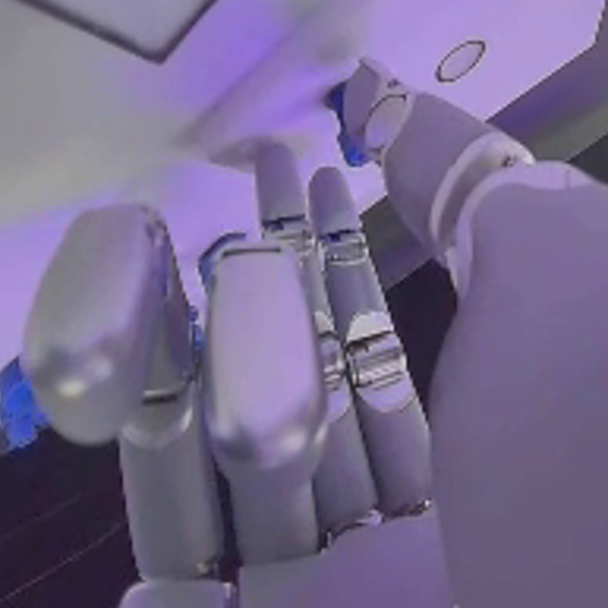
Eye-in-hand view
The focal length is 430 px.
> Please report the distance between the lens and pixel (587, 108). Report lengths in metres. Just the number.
0.329
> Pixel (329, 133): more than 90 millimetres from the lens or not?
Yep
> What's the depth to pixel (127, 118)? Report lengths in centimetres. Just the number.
10.9
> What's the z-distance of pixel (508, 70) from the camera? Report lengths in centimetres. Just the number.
18.2
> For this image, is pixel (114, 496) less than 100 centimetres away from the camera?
Yep
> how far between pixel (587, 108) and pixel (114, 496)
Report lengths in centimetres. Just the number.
94.4
